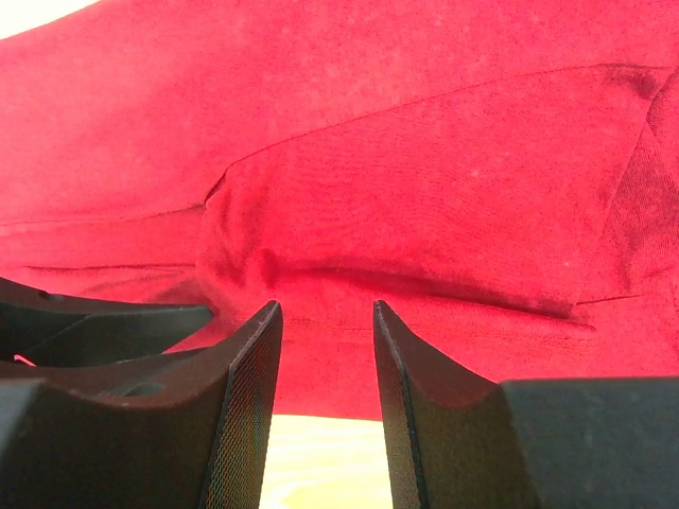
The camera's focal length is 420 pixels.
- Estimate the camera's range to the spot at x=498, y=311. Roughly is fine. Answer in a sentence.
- The distance from the camera to the spot at x=498, y=311 is 0.20 m.
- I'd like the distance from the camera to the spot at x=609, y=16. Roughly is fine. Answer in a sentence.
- The distance between the lens and the spot at x=609, y=16 is 0.14 m.
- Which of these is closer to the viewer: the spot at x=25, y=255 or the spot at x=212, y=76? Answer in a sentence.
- For the spot at x=25, y=255 versus the spot at x=212, y=76, closer to the camera is the spot at x=212, y=76.
